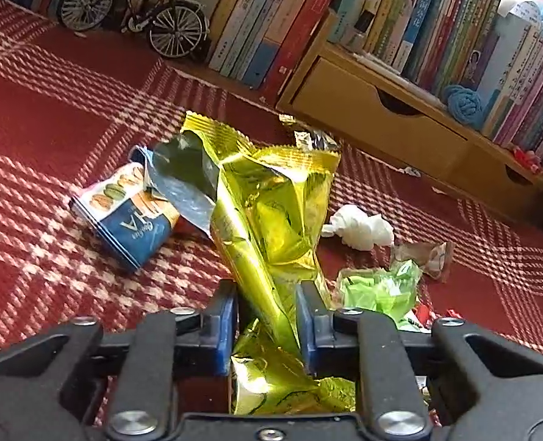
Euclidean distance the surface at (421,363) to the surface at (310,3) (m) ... 0.460
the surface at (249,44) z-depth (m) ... 0.507
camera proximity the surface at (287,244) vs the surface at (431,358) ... surface at (431,358)
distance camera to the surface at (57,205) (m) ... 0.241
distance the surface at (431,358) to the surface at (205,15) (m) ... 0.490
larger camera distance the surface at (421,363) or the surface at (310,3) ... surface at (310,3)
